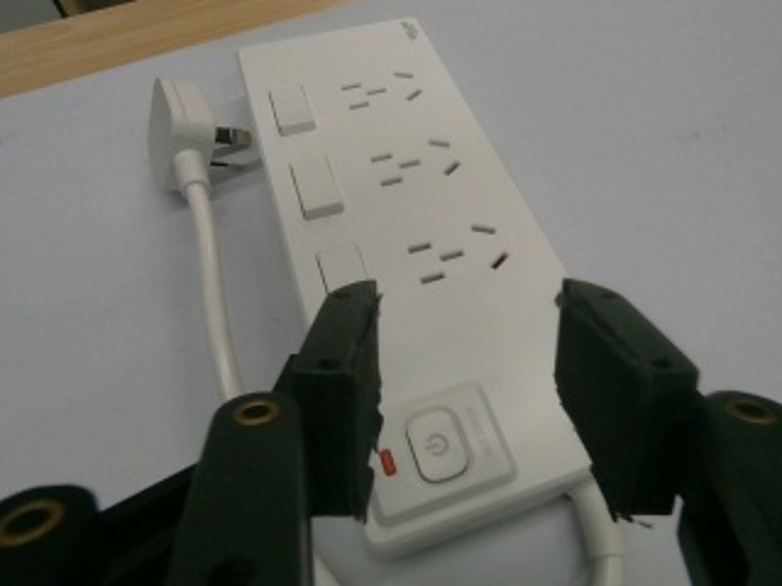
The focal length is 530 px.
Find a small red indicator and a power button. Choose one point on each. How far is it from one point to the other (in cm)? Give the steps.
Small red indicator: at (384, 452), depth ~ 14.0 cm
Power button: at (433, 430), depth ~ 14.3 cm
Gap in the image plane ~ 1.4 cm
Depth gap = 14.3 - 14.0 = 0.3 cm
Distance = sqrt(gap in the image plane**2 + depth gap**2) = sqrt(1.4**2 + 0.3**2) = 1.4 cm
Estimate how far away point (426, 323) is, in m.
0.163
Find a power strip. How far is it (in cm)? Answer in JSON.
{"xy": [404, 211], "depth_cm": 18.7}
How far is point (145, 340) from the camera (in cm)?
18.6
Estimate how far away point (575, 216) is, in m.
0.220
